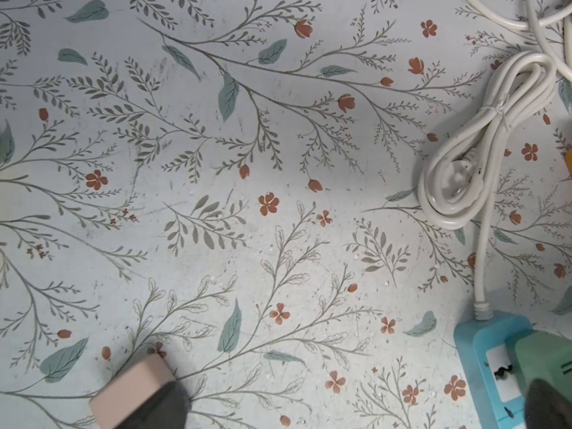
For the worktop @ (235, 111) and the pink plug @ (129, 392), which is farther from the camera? the worktop
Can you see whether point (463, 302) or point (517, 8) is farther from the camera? point (517, 8)
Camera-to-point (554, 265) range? 0.256m
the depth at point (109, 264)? 0.282m
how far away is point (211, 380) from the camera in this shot 0.263m
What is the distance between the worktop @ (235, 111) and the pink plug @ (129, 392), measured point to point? 0.199m
